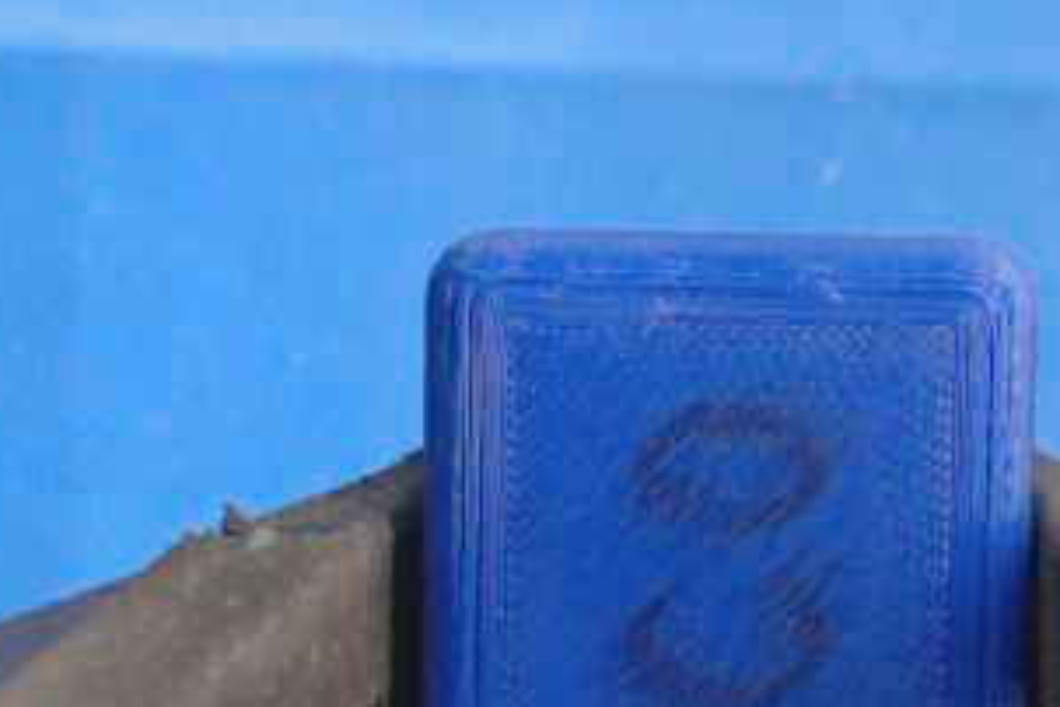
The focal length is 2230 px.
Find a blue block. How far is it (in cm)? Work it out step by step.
Location: (736, 463)
Edge pixels: (428, 543), (1026, 552)
Size in the image = sqrt((1026 - 428)**2 + (552 - 543)**2) = 598 px
Physical size ~ 3.7 cm
Distance = focal length * physical size / size in the image = 2230 * 3.7 / 598 = 13.8 cm
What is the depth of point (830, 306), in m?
0.14
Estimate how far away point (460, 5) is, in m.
0.31
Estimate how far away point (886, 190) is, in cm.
31.4
